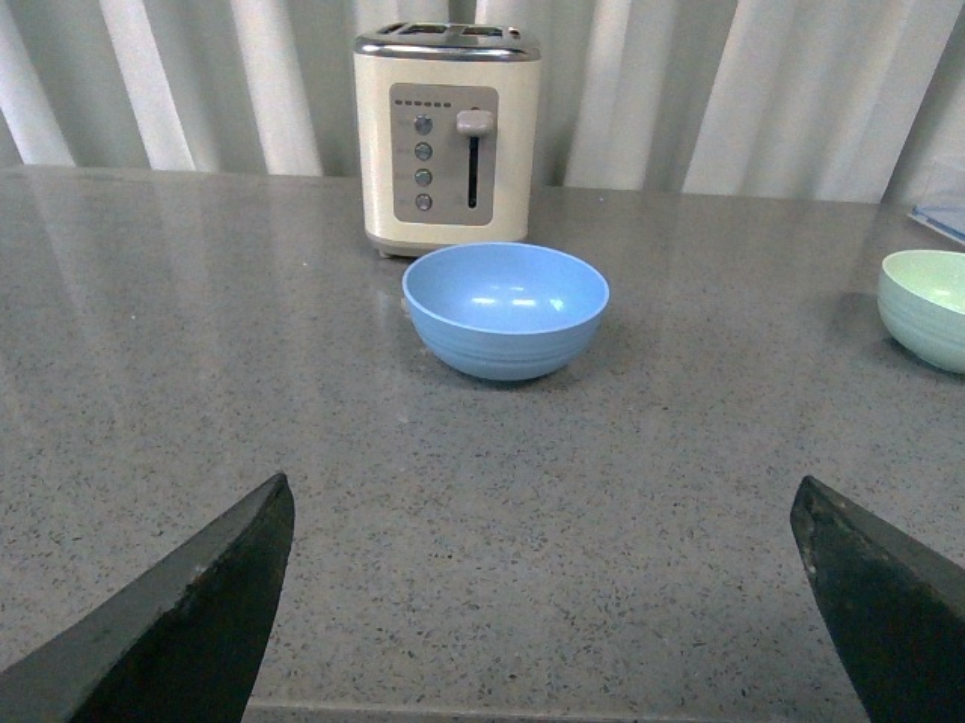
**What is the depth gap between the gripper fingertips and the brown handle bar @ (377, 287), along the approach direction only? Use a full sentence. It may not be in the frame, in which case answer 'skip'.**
skip

